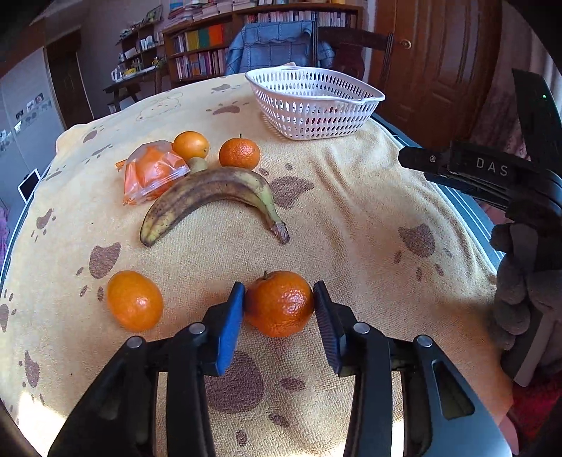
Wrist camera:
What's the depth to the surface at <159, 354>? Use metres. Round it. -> About 0.06 meters
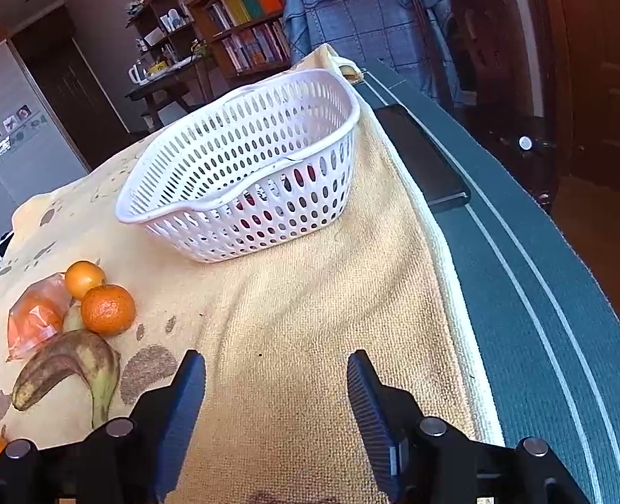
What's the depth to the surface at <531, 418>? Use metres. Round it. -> About 0.12 meters
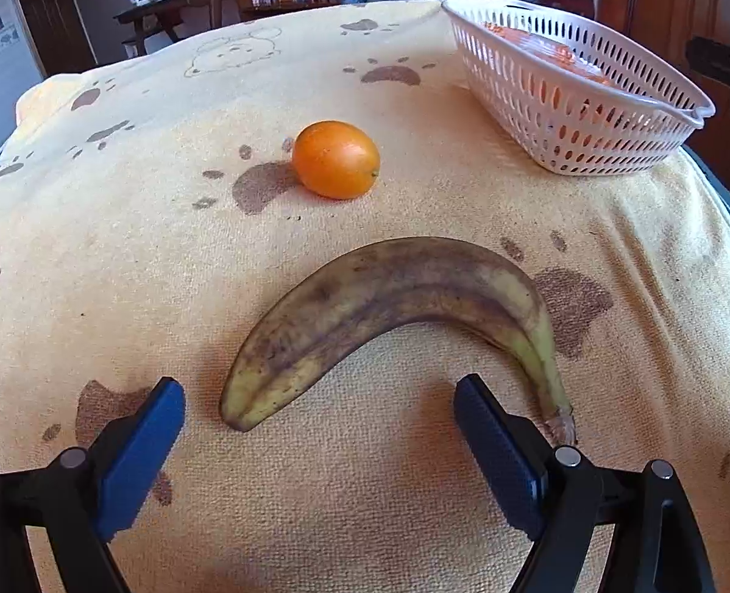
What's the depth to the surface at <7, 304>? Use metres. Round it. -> About 0.15 meters
